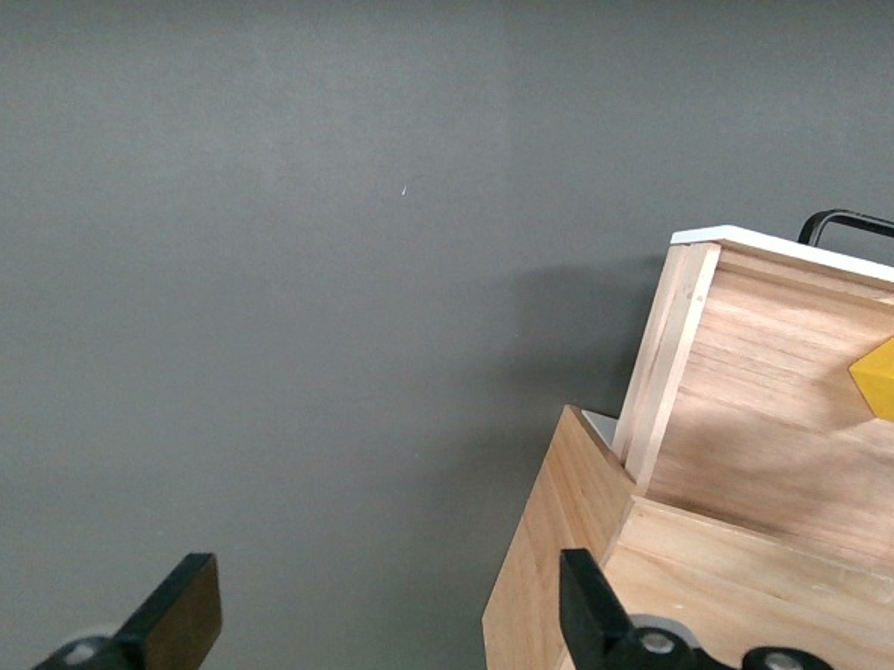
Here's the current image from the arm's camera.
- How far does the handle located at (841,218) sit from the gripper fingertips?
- 15.7 inches
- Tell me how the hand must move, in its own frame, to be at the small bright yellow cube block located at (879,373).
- right: 13.0 inches, then up: 1.5 inches, then forward: 9.9 inches
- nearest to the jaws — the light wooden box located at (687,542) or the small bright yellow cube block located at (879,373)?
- the light wooden box
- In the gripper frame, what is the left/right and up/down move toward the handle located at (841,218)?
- right: 11.3 inches, then up: 5.6 inches
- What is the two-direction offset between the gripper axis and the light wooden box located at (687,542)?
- right: 6.9 inches, then down: 2.6 inches
